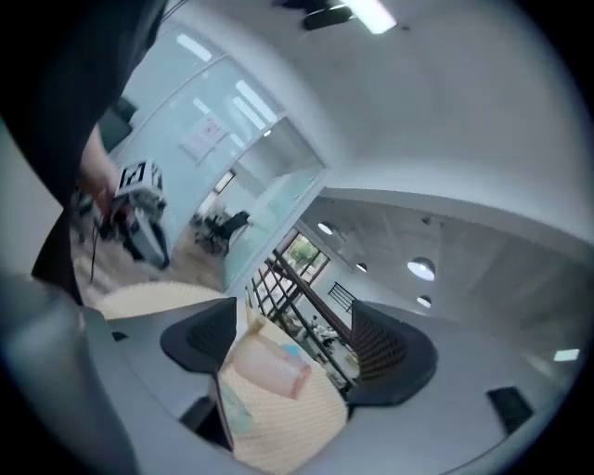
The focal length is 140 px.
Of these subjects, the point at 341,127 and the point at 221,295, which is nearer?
the point at 221,295

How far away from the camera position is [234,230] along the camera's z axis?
9.861ft

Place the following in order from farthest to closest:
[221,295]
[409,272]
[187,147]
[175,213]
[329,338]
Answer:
[329,338] > [409,272] > [175,213] > [187,147] > [221,295]

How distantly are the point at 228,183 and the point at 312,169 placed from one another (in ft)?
10.724

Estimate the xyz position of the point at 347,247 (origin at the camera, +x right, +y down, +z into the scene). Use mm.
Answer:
(1886, 458, 4764)

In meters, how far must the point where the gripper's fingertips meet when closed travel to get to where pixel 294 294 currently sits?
1.348

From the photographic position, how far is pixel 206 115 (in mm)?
1089

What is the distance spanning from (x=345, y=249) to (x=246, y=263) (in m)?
3.841

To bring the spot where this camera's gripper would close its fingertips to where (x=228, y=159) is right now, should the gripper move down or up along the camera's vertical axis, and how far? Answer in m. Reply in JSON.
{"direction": "up", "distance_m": 0.890}

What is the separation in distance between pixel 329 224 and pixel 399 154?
3.007 metres

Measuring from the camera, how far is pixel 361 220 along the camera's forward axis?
4.703 meters

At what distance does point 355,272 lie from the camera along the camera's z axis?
6781 millimetres

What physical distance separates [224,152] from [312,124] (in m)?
1.185

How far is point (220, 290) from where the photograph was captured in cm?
185.5

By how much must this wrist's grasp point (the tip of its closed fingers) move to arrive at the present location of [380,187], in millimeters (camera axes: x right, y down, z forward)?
(874, -523, 1144)

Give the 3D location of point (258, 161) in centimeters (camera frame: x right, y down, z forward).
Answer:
(-109.2, -221.5, 393.6)

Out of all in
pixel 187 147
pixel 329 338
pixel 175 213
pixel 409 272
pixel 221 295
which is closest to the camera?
pixel 221 295

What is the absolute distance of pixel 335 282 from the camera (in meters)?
7.284

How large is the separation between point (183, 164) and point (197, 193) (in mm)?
355

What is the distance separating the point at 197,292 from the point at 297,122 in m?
2.008

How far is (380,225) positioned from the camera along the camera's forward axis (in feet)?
13.411

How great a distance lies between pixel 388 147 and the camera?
1548mm

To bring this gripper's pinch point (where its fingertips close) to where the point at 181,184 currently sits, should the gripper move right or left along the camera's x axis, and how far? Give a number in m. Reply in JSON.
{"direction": "left", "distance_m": 1.217}

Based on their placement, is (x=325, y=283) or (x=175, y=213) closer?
(x=175, y=213)

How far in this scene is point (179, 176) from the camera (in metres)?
1.201

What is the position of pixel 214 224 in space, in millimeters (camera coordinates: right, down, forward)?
(-1776, -209, 2891)
